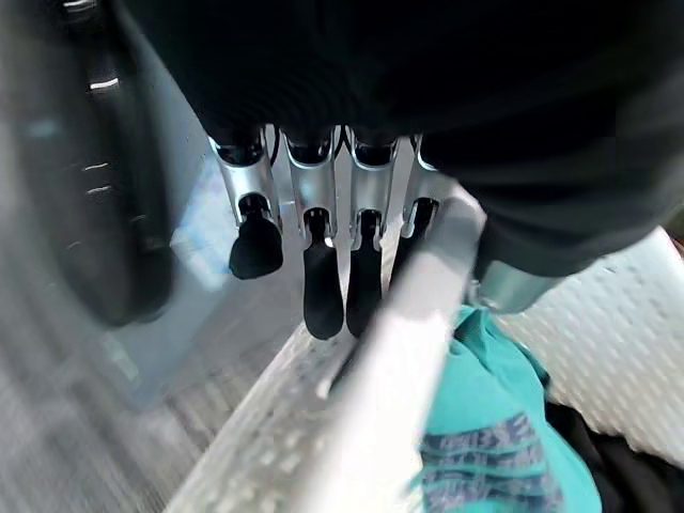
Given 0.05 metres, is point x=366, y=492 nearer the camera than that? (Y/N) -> N
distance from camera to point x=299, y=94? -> 0.065 metres
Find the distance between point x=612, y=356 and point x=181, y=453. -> 0.708 metres
